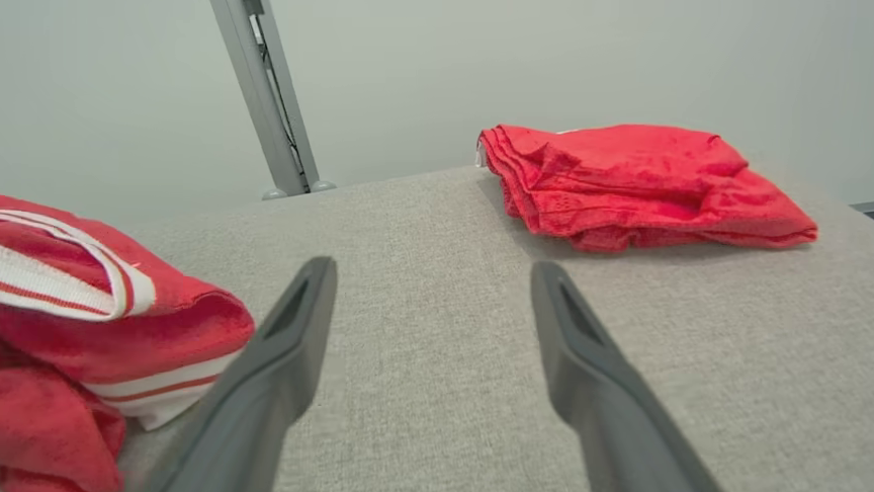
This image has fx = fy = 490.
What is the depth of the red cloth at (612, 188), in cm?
26.6
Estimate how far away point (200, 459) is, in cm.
6.3
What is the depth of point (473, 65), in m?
0.624
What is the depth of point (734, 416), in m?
0.184
